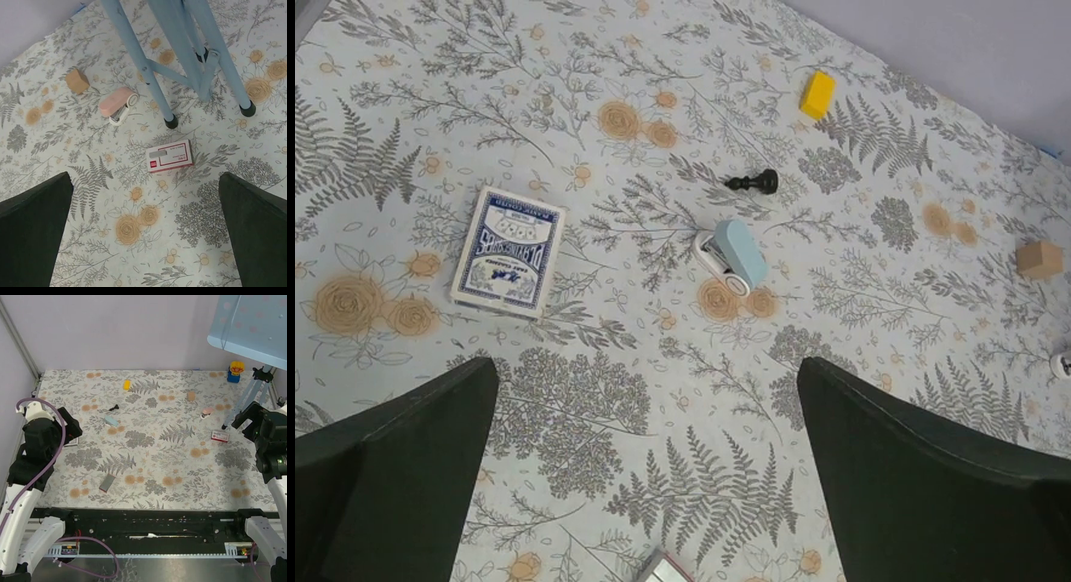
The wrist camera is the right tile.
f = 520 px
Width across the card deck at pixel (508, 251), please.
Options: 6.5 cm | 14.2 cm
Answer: 6.5 cm
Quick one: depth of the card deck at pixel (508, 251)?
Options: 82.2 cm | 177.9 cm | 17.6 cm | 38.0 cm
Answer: 38.0 cm
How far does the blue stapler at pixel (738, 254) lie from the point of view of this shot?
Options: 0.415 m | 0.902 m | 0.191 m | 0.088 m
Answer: 0.415 m
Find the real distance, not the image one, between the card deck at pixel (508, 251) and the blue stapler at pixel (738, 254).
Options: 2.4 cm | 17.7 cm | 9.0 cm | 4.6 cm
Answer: 17.7 cm
